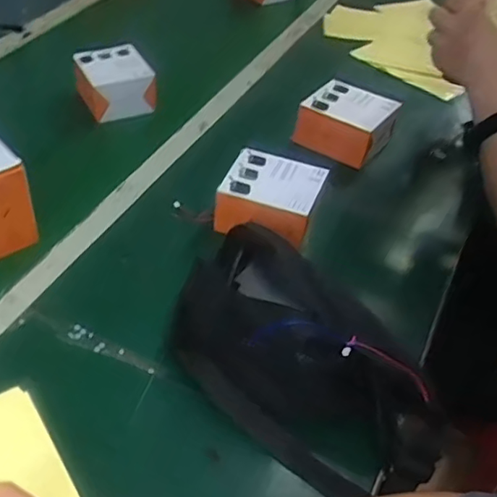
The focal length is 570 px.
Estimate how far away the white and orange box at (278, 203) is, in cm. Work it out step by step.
Edge pixels: (218, 185), (312, 211)
True size ≈ 12.2 cm
Size in the image = √((312 − 218)² + (211 − 185)²) = 98 px
Distance = focal length × true size ÷ size in the image = 570 × 12.2 ÷ 98 = 71.0 cm
